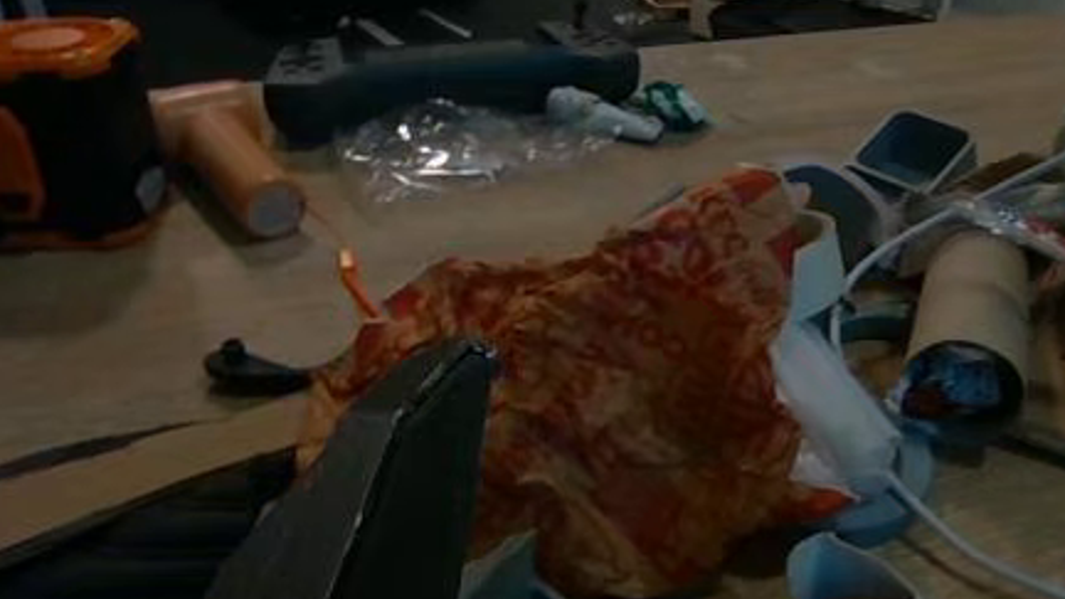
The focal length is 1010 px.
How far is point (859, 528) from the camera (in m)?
0.291
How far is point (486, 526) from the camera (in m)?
0.262
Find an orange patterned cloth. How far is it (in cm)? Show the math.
Position in the image: (642, 442)
Edges: (524, 262), (627, 597)
Size in pixels = √((627 − 524)² + (597 − 262)²) = 350 px
True size ≈ 10.2 cm
Distance = focal length × true size ÷ size in pixels = 1010 × 10.2 ÷ 350 = 29.4 cm
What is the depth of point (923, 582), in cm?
28.4
